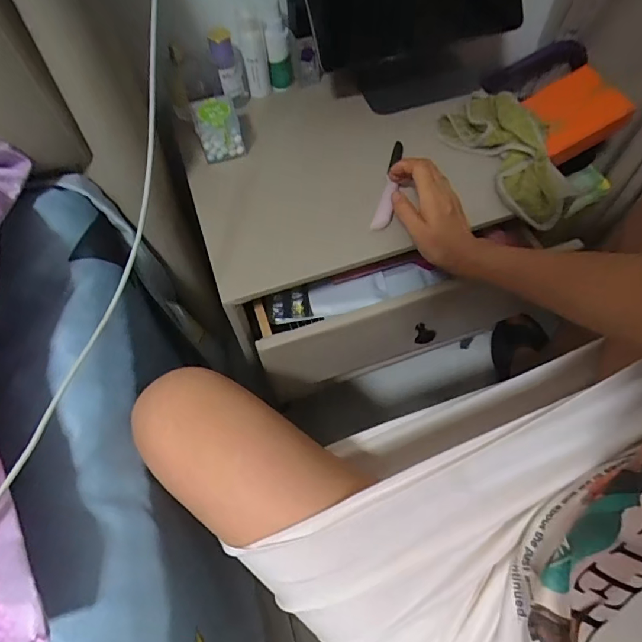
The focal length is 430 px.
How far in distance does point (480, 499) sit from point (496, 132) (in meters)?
0.454

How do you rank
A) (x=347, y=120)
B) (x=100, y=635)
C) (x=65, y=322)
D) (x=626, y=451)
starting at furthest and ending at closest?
(x=347, y=120), (x=65, y=322), (x=626, y=451), (x=100, y=635)

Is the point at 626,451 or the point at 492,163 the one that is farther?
the point at 492,163

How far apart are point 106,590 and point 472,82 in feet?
2.860

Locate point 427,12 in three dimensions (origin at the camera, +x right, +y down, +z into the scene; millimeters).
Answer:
(113, -327, 461)

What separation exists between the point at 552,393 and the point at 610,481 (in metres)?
0.225

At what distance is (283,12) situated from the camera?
0.565 metres

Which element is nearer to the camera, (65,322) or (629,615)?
(629,615)

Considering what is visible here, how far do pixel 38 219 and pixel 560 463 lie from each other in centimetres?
55.3

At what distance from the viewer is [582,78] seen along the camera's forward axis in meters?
0.721

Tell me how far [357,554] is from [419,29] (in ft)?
1.834

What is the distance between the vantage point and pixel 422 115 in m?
0.610

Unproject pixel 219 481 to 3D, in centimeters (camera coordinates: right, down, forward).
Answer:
(-7.9, 12.5, 33.9)

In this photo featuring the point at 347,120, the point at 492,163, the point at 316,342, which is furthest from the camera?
the point at 347,120

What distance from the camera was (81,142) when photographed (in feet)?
1.496

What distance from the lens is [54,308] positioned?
422 millimetres

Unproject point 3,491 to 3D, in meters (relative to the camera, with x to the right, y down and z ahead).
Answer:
(-0.211, 0.113, 0.289)

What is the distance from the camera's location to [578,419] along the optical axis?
369 mm

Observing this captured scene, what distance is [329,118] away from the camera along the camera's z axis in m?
0.705

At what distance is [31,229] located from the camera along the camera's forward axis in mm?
451

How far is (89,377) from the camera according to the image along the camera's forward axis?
40.1cm

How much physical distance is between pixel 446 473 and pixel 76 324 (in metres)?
0.364

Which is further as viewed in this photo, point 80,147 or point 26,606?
point 80,147
